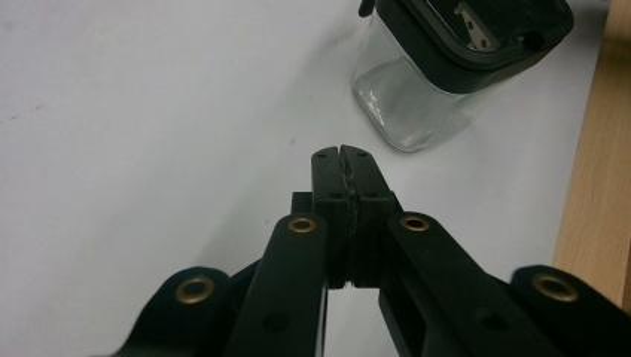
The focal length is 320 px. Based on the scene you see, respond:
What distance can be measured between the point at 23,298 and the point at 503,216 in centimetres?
26.6

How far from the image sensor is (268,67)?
0.734ft

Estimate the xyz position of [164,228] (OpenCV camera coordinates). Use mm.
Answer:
(-82, 27, 175)

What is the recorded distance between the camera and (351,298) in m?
0.17

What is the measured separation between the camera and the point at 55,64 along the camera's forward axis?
204mm

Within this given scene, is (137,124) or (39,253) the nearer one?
(39,253)

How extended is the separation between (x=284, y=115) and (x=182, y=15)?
0.11 meters

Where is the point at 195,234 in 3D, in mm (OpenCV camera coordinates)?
(-65, 30, 176)

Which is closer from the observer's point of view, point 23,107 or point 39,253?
point 39,253

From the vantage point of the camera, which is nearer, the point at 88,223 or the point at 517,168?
the point at 88,223

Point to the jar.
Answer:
[427, 97]

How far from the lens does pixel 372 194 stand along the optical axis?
84 mm

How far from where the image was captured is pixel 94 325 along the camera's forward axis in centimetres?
15.4

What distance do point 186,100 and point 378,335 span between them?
0.588 feet

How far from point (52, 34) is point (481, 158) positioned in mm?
297

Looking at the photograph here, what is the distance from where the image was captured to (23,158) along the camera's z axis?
180 mm

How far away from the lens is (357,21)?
0.25 m

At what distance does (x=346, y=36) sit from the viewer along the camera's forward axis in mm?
243
